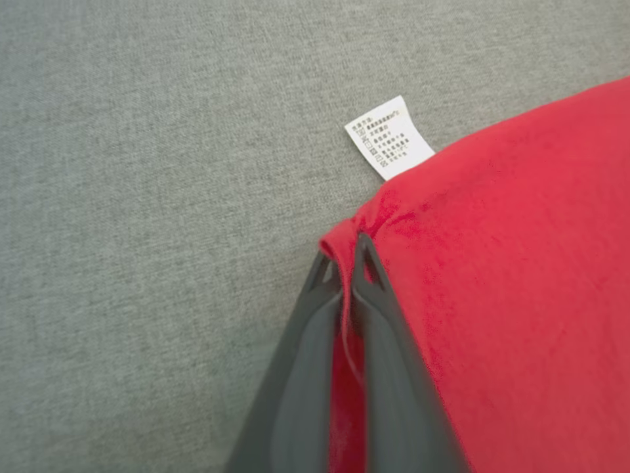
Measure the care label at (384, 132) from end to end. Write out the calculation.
Physical size ≈ 2.9 cm
Opposite edges: (371, 110), (407, 170)
Size in the image = √((407 - 371)² + (170 - 110)²) = 70 px
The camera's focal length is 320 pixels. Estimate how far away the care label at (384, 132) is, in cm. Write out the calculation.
Depth = focal length × physical size / size in the image = 320 × 2.9 / 70 = 13.3 cm
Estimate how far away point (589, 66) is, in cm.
15.0
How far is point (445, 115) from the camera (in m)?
0.13
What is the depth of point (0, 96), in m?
0.12
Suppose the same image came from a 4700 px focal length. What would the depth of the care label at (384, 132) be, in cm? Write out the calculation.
Depth = focal length × physical size / size in the image = 4700 × 2.9 / 70 = 194.7 cm
